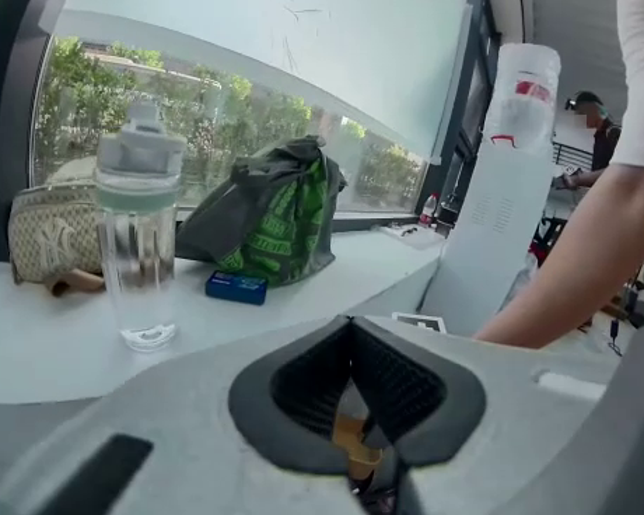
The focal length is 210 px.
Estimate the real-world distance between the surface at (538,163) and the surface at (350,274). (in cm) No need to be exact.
73cm.
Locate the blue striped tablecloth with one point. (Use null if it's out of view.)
null
